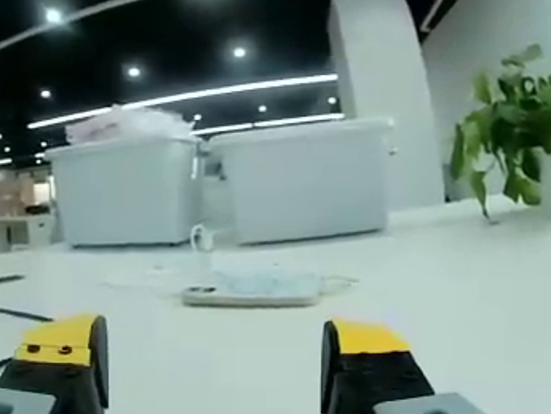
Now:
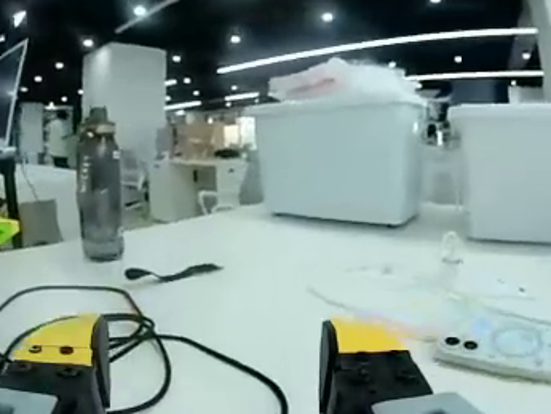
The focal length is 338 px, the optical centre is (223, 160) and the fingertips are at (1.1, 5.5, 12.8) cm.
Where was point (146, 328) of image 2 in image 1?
out of view
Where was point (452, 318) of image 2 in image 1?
[202, 282]
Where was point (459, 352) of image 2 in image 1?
[200, 295]
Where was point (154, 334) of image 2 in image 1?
out of view
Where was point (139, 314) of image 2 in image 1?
out of view
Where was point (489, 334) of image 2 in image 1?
[228, 283]
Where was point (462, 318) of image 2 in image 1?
[210, 280]
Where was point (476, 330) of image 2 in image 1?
[218, 283]
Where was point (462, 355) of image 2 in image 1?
[204, 297]
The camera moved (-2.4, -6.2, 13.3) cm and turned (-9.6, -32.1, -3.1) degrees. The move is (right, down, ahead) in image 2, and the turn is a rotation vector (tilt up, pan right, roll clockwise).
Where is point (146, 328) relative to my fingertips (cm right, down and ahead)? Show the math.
Same point in image 1: out of view, so can't triangulate
Depth ≈ 28.5 cm
Right of the camera ≈ -7.2 cm
Down from the camera ≈ 15.9 cm
Offset = (right, down, depth) - fingertips = (-7.2, 15.9, 28.5) - (1.1, 5.5, 12.8) = (-8.3, 10.4, 15.7) cm
Between the fingers? no
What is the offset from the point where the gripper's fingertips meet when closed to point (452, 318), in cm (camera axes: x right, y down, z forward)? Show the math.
Same point in image 1: (202, 282)
Lens distortion: too large to triangulate
Depth ≈ 23.6 cm
Right of the camera ≈ 21.4 cm
Down from the camera ≈ 14.8 cm
Offset = (right, down, depth) - fingertips = (21.4, 14.8, 23.6) - (1.1, 5.5, 12.8) = (20.3, 9.3, 10.8) cm
Between the fingers? no
